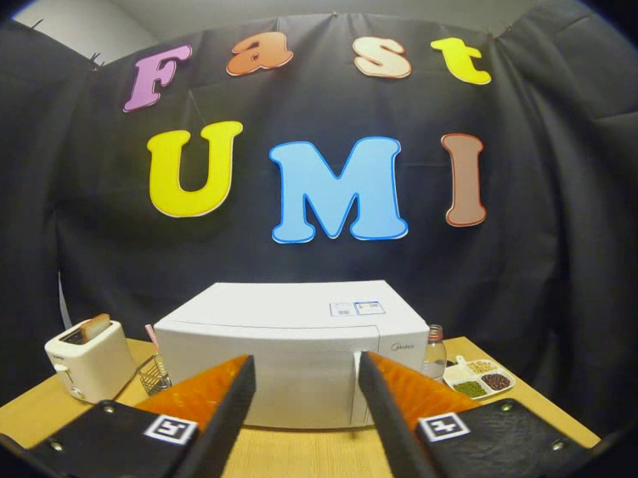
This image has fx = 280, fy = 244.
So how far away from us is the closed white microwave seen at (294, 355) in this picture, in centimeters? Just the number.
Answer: 31.8
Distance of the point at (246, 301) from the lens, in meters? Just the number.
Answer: 0.456
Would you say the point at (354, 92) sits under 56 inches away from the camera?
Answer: Yes.
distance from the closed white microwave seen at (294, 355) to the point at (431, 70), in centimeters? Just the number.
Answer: 95.4
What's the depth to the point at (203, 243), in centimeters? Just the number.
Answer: 72.3
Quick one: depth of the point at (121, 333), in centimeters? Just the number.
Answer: 49.9
